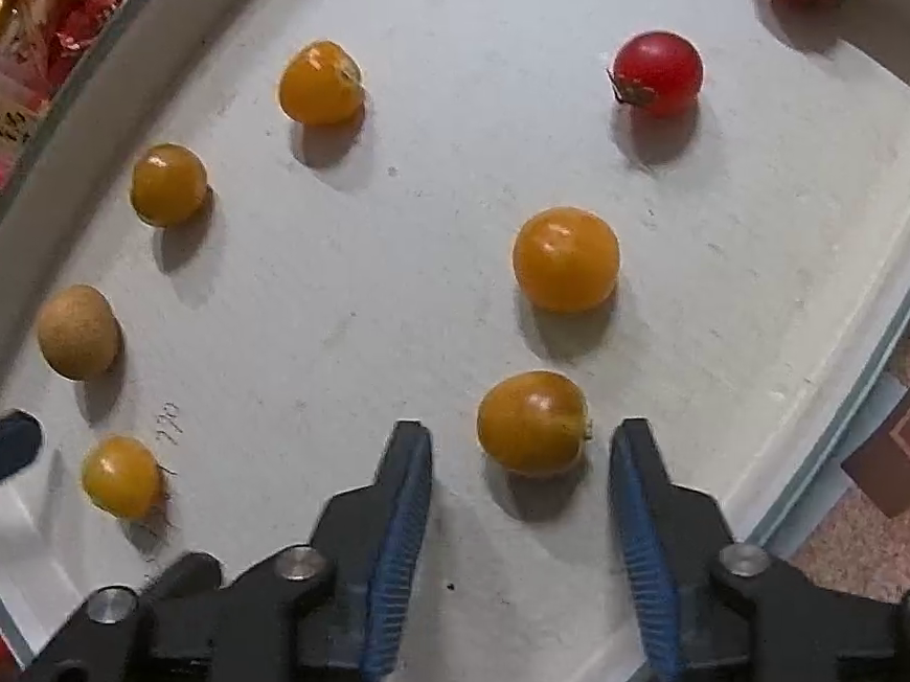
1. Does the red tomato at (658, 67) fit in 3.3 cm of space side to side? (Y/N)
Y.
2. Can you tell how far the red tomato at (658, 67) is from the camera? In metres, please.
Approx. 0.132 m.
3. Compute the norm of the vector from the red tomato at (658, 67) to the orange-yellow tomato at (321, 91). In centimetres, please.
Approx. 8.1 cm.
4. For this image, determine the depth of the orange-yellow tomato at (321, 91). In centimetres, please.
Approx. 14.9 cm.
